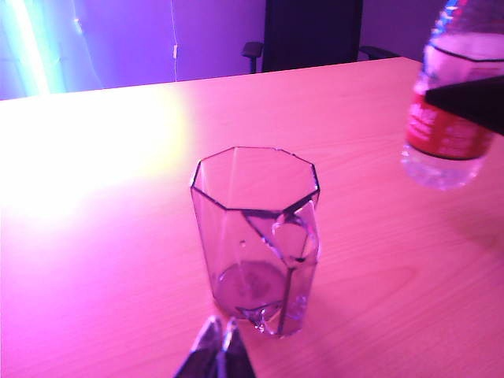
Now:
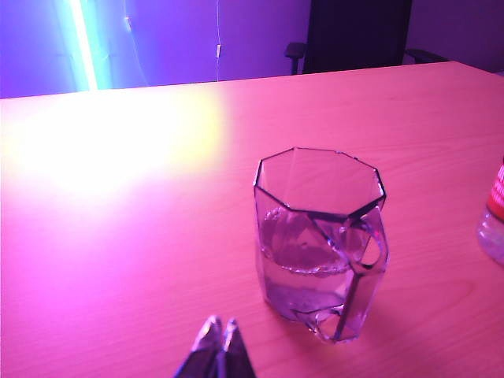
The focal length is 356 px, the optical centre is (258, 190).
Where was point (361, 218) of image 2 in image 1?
[295, 213]
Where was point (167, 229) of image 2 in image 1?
[114, 236]
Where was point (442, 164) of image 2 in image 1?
[388, 157]
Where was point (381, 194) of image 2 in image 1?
[315, 188]
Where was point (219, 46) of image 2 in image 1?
[176, 46]
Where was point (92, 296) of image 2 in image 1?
[33, 310]
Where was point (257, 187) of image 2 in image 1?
[193, 188]
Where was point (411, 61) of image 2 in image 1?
[365, 57]
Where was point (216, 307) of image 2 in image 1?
[164, 311]
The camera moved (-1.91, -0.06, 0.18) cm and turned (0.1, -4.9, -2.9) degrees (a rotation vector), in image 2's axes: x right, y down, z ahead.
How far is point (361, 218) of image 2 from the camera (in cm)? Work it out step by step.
Same point in image 1: (295, 213)
Lens distortion: small
With the camera's turn undone = (295, 213) rotated by (-0.1, 4.9, 2.9) degrees = (325, 217)
Disparity in x = 325 - 361 = -36 px
Pixels from centre = 325 - 258 = 67 px
Depth = (focal length * move right - pixels from centre * move ahead) / disparity = (356 * (-1.91) - 67 * 0.18) / (-36) = (-679.96 - 12.06) / (-36) = -692.02 / (-36) = 19.2 cm
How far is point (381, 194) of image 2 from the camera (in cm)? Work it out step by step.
Same point in image 1: (315, 188)
Lens distortion: small
With the camera's turn undone = (315, 188) rotated by (-0.1, 4.9, 2.9) degrees = (347, 192)
Disparity in x = 347 - 381 = -34 px
Pixels from centre = 347 - 258 = 89 px
Depth = (focal length * move right - pixels from centre * move ahead) / disparity = (356 * (-1.91) - 89 * 0.18) / (-34) = (-679.96 - 16.02) / (-34) = -695.98 / (-34) = 20.5 cm
